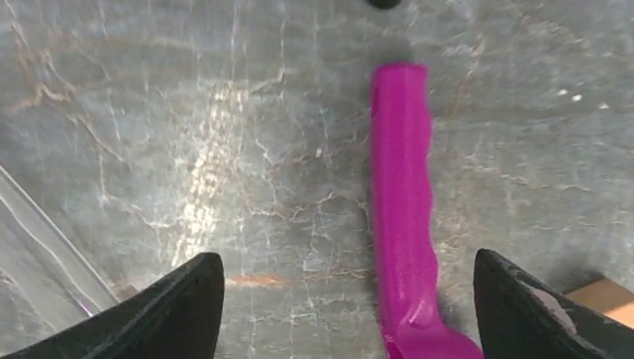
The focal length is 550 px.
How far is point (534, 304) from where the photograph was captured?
3.92 inches

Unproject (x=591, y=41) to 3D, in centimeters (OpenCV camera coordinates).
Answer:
(12.5, -6.3, 24.3)

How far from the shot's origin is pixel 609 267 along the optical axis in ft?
0.845

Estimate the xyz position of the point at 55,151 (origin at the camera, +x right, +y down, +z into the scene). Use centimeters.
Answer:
(-11.7, -1.2, 25.2)

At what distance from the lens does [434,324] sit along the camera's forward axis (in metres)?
0.225

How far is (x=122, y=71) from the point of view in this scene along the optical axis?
24.7 centimetres

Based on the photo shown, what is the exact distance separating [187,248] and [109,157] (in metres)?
0.054

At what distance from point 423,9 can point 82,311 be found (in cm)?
20.6

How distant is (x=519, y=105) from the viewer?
247 mm

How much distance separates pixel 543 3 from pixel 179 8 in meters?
0.161

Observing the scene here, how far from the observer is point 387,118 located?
0.226 meters

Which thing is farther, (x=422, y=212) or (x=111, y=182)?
(x=111, y=182)

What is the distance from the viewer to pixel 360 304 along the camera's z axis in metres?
0.261

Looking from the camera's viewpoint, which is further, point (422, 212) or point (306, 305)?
point (306, 305)

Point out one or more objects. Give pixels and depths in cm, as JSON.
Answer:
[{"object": "magenta plastic scoop", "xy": [403, 209], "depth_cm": 22.6}]

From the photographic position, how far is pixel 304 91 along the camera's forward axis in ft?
0.812

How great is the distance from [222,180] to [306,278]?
61 millimetres
